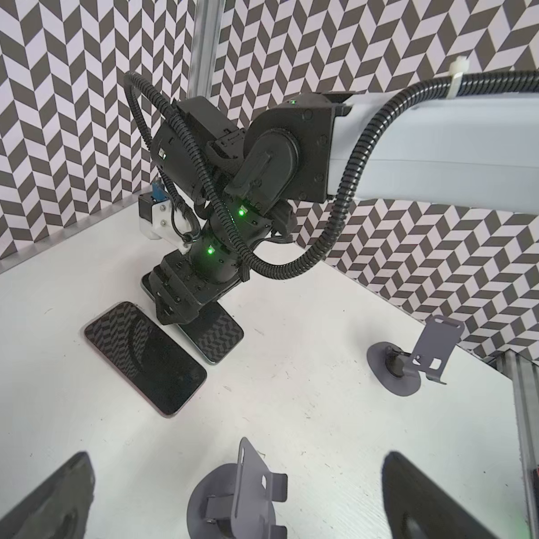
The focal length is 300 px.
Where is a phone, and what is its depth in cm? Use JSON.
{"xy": [137, 346], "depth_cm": 36.7}
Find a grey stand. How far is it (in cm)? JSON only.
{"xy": [239, 515], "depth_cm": 19.8}
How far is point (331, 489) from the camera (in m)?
0.329
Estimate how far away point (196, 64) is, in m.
0.533
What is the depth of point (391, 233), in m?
0.554
